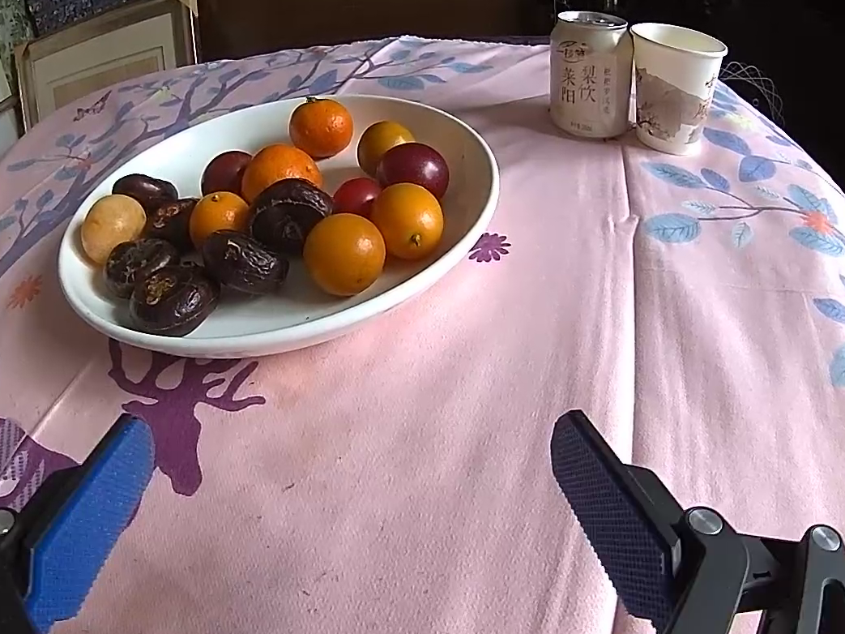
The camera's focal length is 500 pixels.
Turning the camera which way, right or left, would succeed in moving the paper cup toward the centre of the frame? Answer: right
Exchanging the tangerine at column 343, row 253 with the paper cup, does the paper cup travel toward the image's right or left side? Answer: left
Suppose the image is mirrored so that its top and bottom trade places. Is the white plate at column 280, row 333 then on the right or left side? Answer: left
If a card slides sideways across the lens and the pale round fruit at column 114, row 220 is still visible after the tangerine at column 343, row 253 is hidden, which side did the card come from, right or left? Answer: right
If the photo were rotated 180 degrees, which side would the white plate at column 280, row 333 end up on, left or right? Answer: right
